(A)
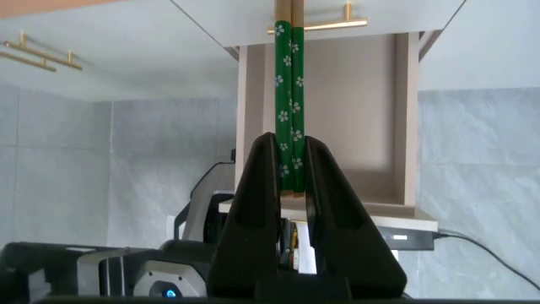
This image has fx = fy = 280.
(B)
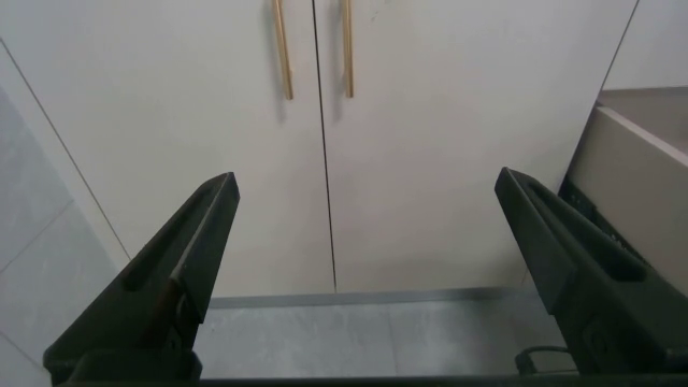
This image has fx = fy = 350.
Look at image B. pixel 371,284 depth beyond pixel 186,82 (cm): 27.4
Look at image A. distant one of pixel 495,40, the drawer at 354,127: drawer at 354,127
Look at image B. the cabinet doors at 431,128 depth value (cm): 51.8
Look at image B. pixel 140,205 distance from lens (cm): 59.2
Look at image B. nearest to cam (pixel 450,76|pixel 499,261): pixel 450,76
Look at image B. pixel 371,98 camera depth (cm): 48.7
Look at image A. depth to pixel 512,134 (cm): 87.6
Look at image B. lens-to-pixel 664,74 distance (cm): 48.0
